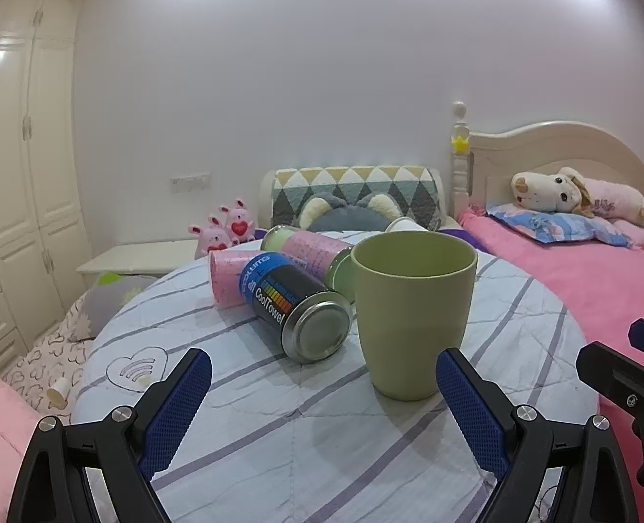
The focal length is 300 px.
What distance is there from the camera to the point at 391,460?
0.454ft

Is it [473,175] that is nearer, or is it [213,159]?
[473,175]

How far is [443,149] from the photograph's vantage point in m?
1.17

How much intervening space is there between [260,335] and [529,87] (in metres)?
1.55

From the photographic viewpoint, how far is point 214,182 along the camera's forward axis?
1.35 metres

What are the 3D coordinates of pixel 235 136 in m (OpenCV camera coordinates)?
(-0.397, -0.574, 1.253)

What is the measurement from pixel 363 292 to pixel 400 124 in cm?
120.3

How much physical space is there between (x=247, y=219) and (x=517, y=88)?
134.5 centimetres

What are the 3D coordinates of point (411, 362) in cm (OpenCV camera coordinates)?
(5.3, 5.9, 16.3)

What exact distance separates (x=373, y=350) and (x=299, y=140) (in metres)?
1.22

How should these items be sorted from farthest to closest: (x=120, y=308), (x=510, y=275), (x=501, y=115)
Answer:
(x=501, y=115)
(x=120, y=308)
(x=510, y=275)

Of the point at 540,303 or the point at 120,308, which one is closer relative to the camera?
the point at 540,303

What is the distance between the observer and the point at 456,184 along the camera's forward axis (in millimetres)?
1191

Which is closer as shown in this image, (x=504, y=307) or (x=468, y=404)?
(x=468, y=404)

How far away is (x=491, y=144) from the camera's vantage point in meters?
1.09

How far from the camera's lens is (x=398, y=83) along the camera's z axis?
42.71 inches

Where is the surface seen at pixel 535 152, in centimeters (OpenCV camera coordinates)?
(100.2, -51.6, 107.4)

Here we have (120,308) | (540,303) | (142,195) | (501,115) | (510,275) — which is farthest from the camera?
(142,195)

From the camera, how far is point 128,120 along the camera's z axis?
125.0cm

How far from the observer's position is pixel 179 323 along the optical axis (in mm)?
286

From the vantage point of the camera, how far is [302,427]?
0.17 metres

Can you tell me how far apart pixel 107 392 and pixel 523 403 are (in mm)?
316

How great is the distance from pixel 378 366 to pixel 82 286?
5.769 ft
